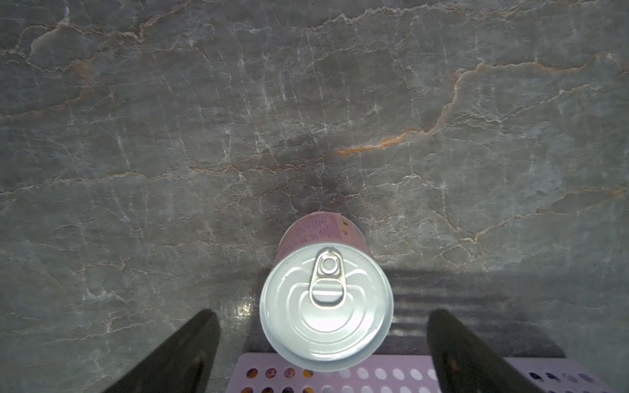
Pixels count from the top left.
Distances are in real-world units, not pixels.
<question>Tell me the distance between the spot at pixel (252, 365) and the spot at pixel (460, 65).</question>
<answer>A string stretched from the spot at pixel (252, 365) to the spot at pixel (460, 65) would measure 27.1 cm.</answer>
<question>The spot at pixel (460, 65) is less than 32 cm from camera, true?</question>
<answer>yep</answer>
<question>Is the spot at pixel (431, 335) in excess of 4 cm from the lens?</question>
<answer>yep</answer>
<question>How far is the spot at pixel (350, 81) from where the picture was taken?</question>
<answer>The spot at pixel (350, 81) appears at a camera distance of 16.2 cm.</answer>
